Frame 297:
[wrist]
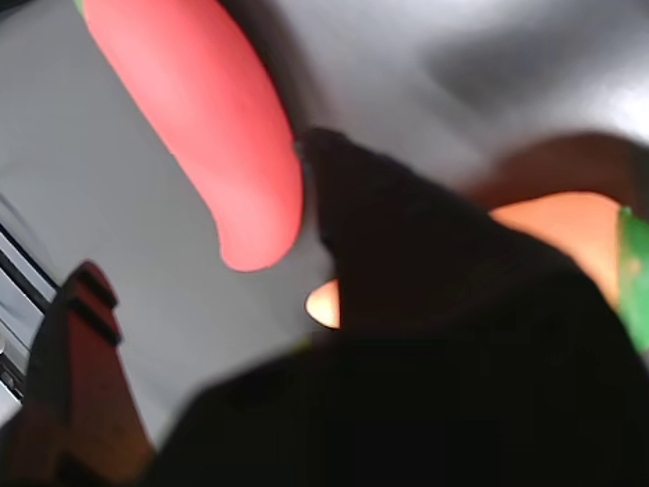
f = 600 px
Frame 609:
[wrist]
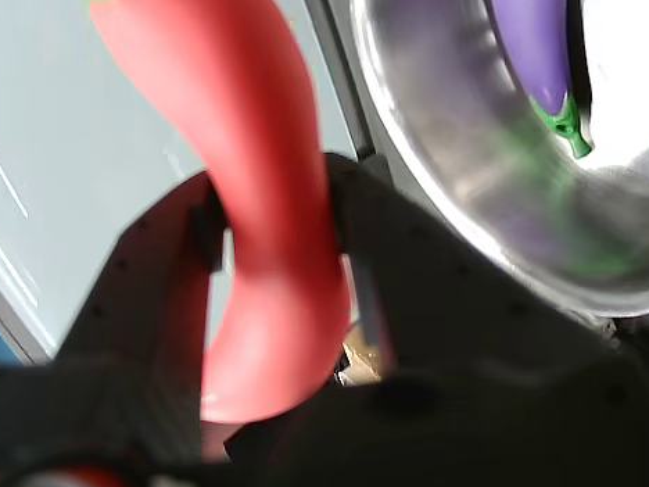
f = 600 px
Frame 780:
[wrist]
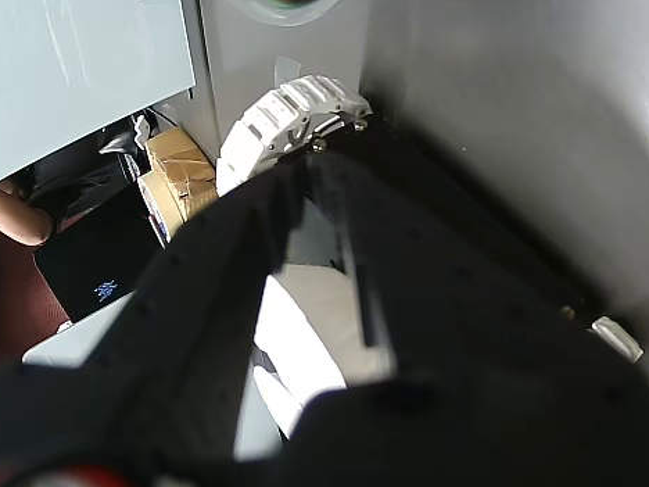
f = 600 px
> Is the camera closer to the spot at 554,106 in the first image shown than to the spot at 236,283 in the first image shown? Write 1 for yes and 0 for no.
1
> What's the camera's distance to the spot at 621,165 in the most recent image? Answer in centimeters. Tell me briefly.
24.9 cm or so.
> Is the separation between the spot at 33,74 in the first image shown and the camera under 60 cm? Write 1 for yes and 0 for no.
1
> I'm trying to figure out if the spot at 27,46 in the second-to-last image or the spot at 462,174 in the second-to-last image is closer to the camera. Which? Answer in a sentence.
The spot at 462,174 in the second-to-last image sits closer.
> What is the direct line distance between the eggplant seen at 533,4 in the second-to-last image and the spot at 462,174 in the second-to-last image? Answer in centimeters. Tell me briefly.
Around 10.8 cm, point to point.
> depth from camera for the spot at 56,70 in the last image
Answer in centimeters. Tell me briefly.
Approximately 52.2 cm.
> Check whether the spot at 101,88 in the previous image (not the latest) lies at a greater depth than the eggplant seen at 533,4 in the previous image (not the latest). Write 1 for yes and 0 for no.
1
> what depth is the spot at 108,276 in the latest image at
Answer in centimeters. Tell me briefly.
Estimated at 116.3 cm.
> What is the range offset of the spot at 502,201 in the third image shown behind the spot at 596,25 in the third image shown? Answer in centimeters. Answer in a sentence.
The gap is 11.3 cm.
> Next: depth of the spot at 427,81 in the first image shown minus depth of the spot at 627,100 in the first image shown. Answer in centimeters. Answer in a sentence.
It's 2.5 cm deeper.
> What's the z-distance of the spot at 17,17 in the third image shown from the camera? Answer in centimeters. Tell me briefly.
Depth: 46.1 cm.
